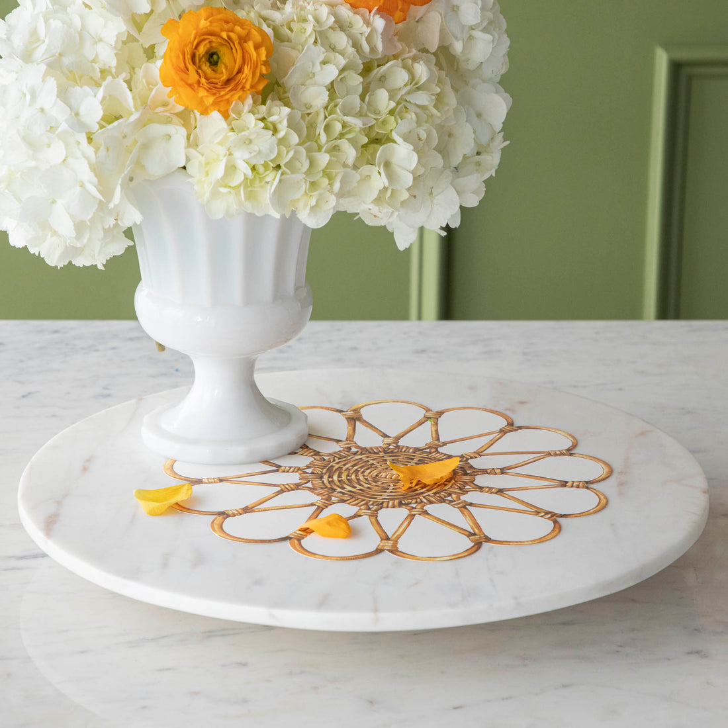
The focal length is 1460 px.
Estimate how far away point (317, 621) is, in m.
0.69
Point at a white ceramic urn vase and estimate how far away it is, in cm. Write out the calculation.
Pixel: (220, 320)
Edges: (183, 172), (238, 462)
Apparent size = sqrt((238 - 183)^2 + (462 - 172)^2) = 295 px
Actual size: about 17.5 cm
Depth = focal length * actual size / apparent size = 1460 * 17.5 / 295 = 86.6 cm
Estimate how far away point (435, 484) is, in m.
0.83
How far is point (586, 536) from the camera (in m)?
0.77
